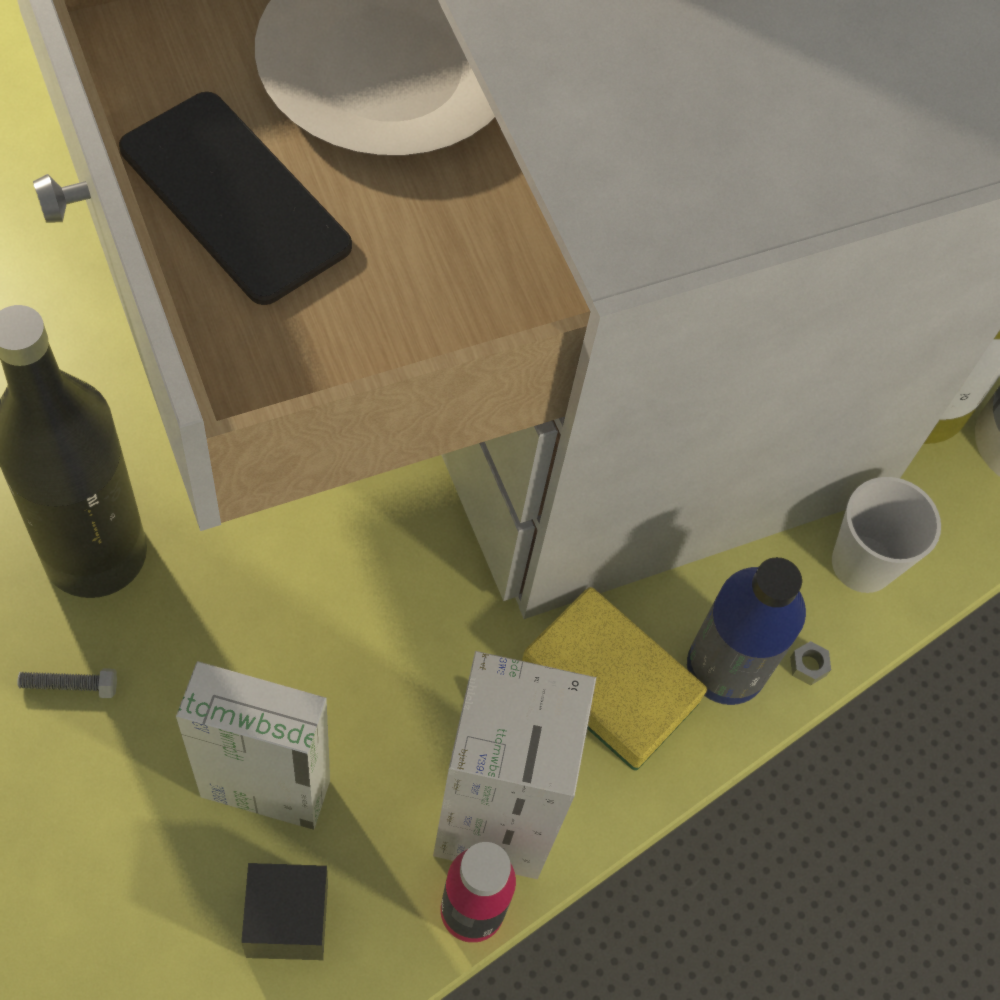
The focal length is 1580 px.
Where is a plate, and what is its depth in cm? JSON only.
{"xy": [370, 73], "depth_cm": 102.4}
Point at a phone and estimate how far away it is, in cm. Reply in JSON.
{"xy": [235, 197], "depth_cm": 96.6}
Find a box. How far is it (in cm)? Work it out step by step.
Pixel: (514, 760)
Endpoints: (452, 753), (576, 780)
Size in the image = sqrt((576 - 452)^2 + (780 - 753)^2) = 127 px
Actual size: about 7.2 cm
Distance from the camera = focal length * actual size / size in the image = 1580 * 7.2 / 127 = 89.6 cm
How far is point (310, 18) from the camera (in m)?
1.033
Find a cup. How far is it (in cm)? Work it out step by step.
Pixel: (885, 530)
Endpoints: (833, 566), (926, 495)
Size in the image = sqrt((926 - 833)^2 + (566 - 495)^2) = 117 px
Actual size: about 8.7 cm
Distance from the camera = focal length * actual size / size in the image = 1580 * 8.7 / 117 = 117.5 cm
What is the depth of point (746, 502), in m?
1.128
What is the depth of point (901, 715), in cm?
215.9
